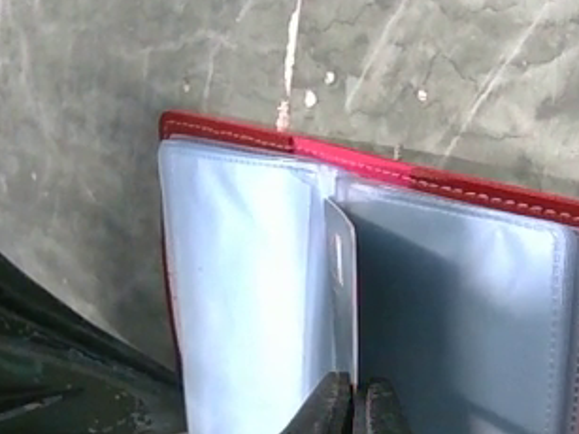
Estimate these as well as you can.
If I'm looking through this camera, how far away is the spot at pixel (438, 21), in millimeters? Just the number. 155
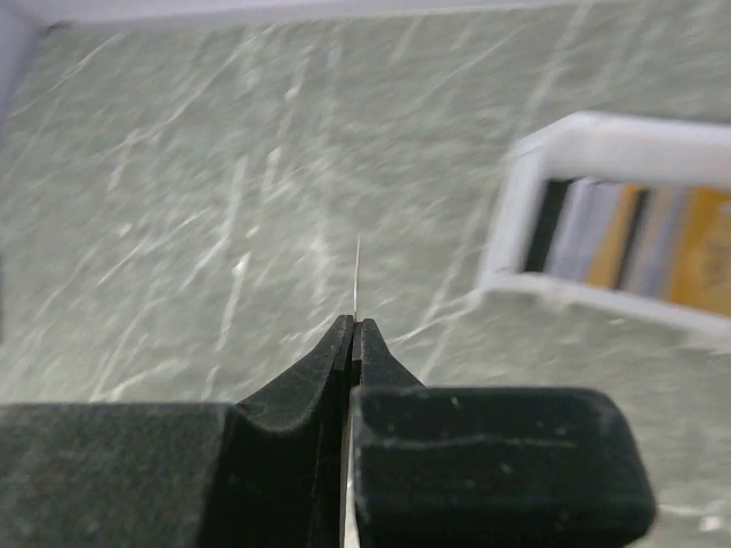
If I'm looking through this camera, how far away is the spot at pixel (208, 271), in millimeters? Just the number. 462
